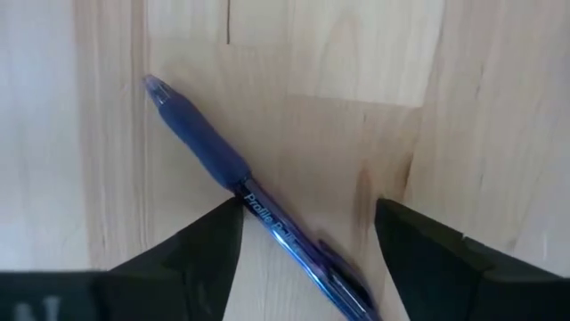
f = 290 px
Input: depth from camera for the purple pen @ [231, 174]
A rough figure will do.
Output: 9cm
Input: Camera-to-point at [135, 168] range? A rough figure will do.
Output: 10cm
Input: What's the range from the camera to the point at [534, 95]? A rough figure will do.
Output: 9cm
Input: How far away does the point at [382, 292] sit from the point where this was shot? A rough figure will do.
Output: 11cm
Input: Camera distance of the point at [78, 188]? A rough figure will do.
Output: 10cm
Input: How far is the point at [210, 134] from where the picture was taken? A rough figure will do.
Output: 9cm
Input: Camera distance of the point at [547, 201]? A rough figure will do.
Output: 10cm
